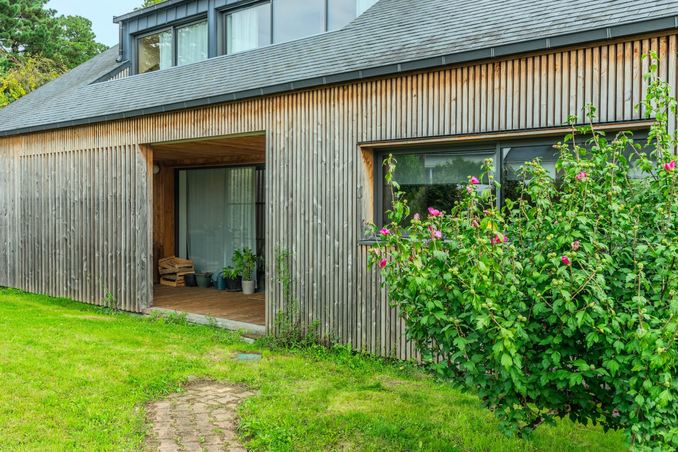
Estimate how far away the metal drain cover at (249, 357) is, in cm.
651.6
